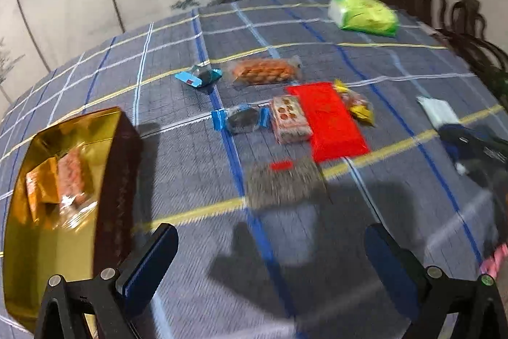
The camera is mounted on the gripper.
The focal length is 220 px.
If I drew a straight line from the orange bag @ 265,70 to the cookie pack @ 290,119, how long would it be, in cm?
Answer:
9.2 cm.
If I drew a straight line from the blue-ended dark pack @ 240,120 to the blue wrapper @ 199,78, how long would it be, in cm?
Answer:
8.5 cm.
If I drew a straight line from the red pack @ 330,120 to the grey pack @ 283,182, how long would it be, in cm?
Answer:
8.0 cm.
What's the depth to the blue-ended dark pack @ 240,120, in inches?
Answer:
8.6 in.
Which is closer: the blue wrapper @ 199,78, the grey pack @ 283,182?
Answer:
The grey pack.
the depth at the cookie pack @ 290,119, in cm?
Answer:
20.7 cm.
